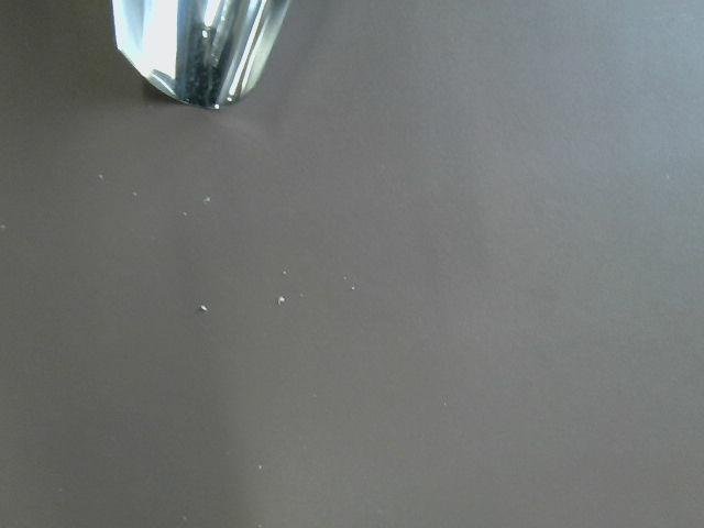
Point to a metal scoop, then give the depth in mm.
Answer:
(204,45), 244 mm

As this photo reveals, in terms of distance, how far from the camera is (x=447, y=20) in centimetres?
27.3

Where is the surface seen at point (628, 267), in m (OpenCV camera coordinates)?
(0.153, 0.003, 0.282)

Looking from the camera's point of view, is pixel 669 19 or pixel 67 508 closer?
pixel 67 508

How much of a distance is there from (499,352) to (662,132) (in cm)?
15.3

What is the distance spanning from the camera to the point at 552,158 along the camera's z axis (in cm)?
27.8

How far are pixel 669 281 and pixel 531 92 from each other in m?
0.130

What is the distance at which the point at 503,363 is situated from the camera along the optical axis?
27.7 centimetres

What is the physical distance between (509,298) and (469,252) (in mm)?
34

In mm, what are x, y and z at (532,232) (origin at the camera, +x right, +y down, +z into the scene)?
(98, -16, 278)

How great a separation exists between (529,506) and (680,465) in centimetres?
9.0

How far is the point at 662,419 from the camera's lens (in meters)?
0.285

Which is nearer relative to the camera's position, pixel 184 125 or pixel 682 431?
pixel 184 125

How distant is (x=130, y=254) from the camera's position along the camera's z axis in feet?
0.857

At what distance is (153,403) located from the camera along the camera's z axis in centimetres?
26.3

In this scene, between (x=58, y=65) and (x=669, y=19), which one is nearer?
(x=58, y=65)

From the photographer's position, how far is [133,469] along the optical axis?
0.862ft

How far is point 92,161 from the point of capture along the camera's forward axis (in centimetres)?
25.9
